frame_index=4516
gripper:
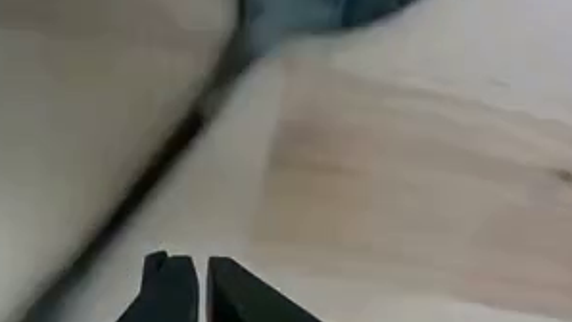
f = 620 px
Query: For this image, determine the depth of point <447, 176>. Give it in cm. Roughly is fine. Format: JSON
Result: {"result_cm": 14}
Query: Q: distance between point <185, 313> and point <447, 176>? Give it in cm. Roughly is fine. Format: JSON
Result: {"result_cm": 8}
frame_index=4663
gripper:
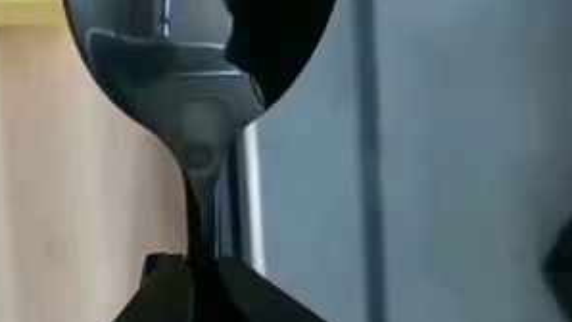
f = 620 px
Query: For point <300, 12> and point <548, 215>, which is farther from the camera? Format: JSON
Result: {"result": "point <548, 215>"}
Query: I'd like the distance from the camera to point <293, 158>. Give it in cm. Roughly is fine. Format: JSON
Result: {"result_cm": 149}
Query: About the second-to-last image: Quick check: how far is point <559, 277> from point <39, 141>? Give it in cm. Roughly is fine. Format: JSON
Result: {"result_cm": 12}
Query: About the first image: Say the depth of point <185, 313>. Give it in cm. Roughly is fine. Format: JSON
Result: {"result_cm": 8}
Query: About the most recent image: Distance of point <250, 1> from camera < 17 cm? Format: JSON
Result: {"result": true}
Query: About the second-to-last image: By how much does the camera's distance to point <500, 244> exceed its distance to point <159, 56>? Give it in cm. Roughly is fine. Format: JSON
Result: {"result_cm": 3}
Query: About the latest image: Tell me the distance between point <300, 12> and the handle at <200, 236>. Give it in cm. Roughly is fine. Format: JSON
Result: {"result_cm": 4}
